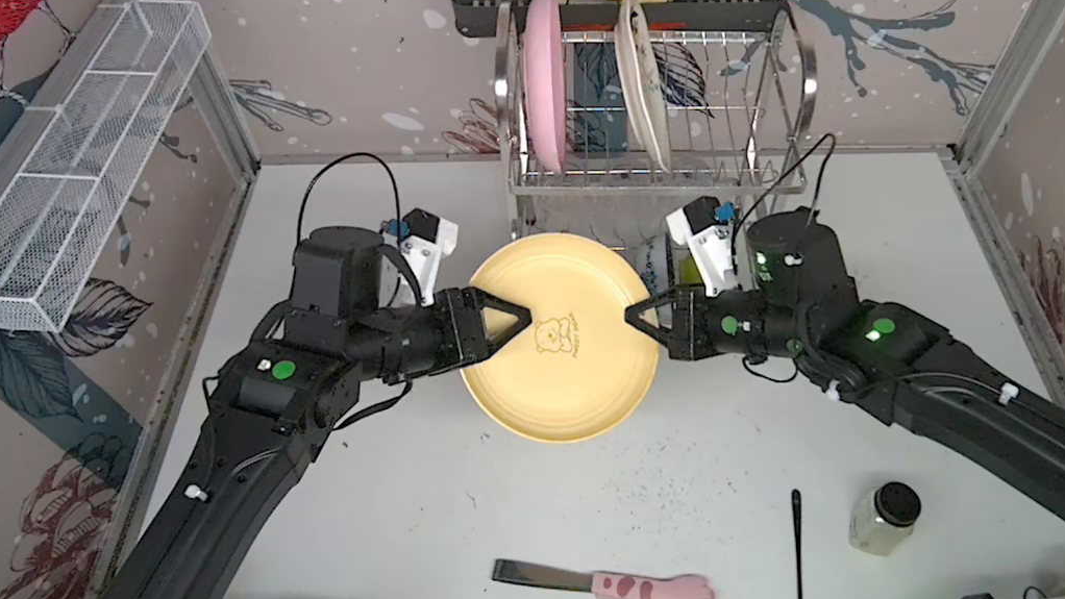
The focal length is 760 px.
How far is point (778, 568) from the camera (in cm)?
82.8
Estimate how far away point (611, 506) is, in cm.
87.5
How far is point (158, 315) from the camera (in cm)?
103.4
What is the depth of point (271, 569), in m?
0.843
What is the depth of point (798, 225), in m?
0.612
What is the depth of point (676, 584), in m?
0.801
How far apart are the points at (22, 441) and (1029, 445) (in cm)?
91.2
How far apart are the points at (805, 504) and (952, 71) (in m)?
0.702
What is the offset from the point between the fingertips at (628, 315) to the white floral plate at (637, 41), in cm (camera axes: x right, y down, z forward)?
1.7, -30.0, 9.8
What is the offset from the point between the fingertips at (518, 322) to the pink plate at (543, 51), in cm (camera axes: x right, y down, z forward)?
2.5, -25.7, -2.0
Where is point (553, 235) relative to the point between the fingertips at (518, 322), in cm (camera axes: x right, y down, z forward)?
3.4, -8.3, 1.9
